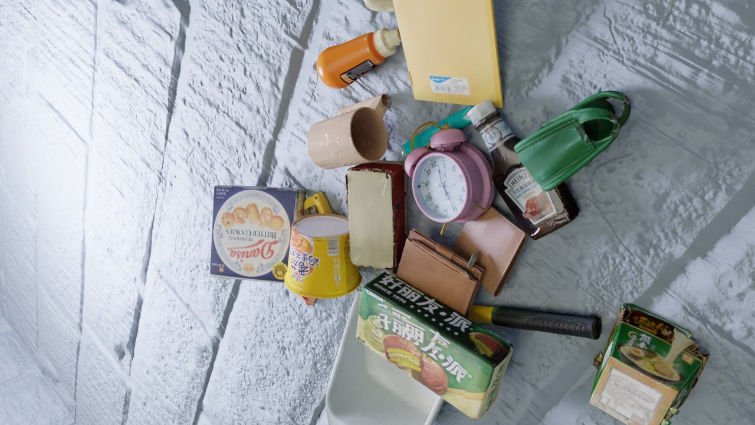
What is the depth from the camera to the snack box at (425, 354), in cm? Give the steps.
Opposite edges: (359, 302), (500, 386)
Real size parallel to the image plane: about 25.1 cm
Size in pixels = sqrt((500 - 359)^2 + (386 - 302)^2) = 164 px
Focal length: about 540 px
Distance = focal length * real size / size in pixels = 540 * 25.1 / 164 = 82.6 cm
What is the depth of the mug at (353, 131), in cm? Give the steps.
Opposite edges: (307, 151), (385, 125)
Real size parallel to the image plane: about 13.1 cm
Size in pixels = sqrt((385 - 307)^2 + (151 - 125)^2) = 82 px
Distance = focal length * real size / size in pixels = 540 * 13.1 / 82 = 86.3 cm
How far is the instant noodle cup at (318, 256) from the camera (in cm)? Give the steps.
Opposite edges: (322, 214), (322, 298)
Real size parallel to the image plane: about 14.8 cm
Size in pixels = 298 - 214 = 84 px
Distance = focal length * real size / size in pixels = 540 * 14.8 / 84 = 95.1 cm
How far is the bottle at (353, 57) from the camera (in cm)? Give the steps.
Opposite edges: (317, 72), (401, 41)
Real size parallel to the image plane: about 13.7 cm
Size in pixels = sqrt((401 - 317)^2 + (72 - 41)^2) = 90 px
Distance = focal length * real size / size in pixels = 540 * 13.7 / 90 = 82.2 cm
